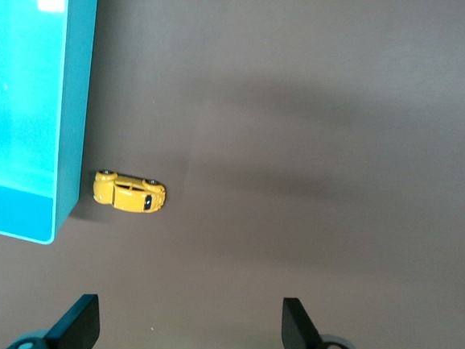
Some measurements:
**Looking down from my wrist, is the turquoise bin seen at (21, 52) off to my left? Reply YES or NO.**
YES

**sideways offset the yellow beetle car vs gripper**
It's 105 mm to the left.

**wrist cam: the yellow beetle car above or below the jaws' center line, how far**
Nudge it 42 mm up.

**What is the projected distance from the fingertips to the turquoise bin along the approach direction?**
254 mm ahead.

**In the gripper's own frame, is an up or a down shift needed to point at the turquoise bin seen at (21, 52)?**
Move the gripper up.

